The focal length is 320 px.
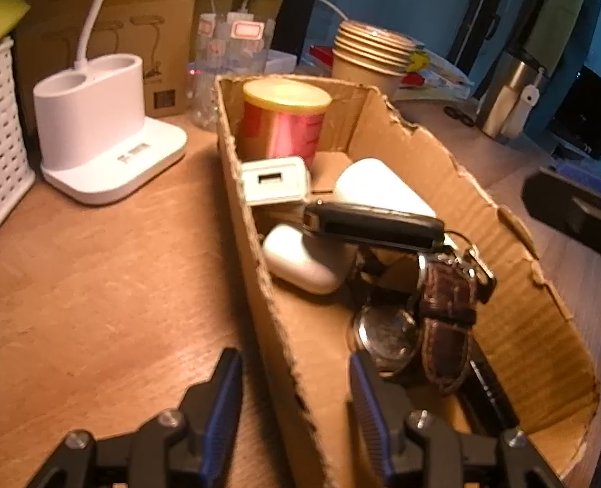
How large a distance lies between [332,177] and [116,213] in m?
0.157

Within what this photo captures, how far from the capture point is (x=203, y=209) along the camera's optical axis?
7.75 inches

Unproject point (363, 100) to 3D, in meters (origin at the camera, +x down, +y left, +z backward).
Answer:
(-0.118, -0.052, -0.243)

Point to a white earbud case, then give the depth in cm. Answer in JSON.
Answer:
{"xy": [306, 257], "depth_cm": 15.8}

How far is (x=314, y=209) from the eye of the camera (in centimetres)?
14.7

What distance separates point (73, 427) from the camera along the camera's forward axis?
0.310ft

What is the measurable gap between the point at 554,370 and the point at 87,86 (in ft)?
1.008

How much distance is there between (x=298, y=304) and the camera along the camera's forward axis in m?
0.162

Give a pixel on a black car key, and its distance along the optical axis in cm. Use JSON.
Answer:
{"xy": [374, 223], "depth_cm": 13.5}

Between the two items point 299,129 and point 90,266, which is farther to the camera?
point 299,129

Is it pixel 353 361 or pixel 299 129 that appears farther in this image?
pixel 299 129

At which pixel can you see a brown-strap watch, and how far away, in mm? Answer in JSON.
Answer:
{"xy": [445, 323], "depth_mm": 98}

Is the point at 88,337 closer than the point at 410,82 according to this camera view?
Yes

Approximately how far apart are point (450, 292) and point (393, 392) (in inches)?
1.55

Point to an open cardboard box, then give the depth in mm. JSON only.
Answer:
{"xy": [542, 317], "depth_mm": 117}

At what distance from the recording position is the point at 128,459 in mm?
59

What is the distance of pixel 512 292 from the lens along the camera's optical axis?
0.441 ft

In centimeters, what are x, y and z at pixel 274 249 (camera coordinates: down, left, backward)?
(0.3, 1.3, -16.0)

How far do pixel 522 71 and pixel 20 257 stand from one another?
24.20 inches

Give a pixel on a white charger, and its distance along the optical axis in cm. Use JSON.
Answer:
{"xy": [274, 182], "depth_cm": 16.0}

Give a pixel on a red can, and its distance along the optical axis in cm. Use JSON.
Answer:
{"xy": [282, 123], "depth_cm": 18.5}

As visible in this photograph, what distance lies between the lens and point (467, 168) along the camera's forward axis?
1.130 feet

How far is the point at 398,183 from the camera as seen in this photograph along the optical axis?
0.598 ft
